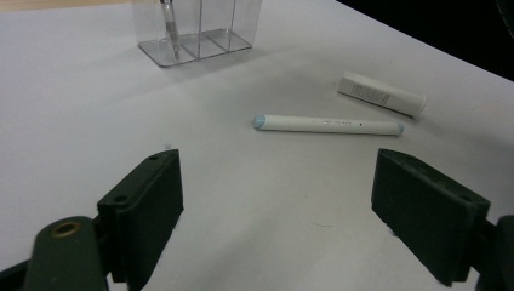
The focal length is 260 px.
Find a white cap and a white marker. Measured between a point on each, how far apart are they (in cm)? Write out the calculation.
White cap: at (382, 93), depth ≈ 27.9 cm
White marker: at (327, 124), depth ≈ 23.5 cm
Gap in the image plane ≈ 7.9 cm
Depth gap = 27.9 - 23.5 = 4.4 cm
Total distance = sqrt(gap in the image plane^2 + depth gap^2) = sqrt(7.9^2 + 4.4^2) = 9.0 cm
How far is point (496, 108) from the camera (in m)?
0.34
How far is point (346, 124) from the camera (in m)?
0.24
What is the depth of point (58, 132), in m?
0.18
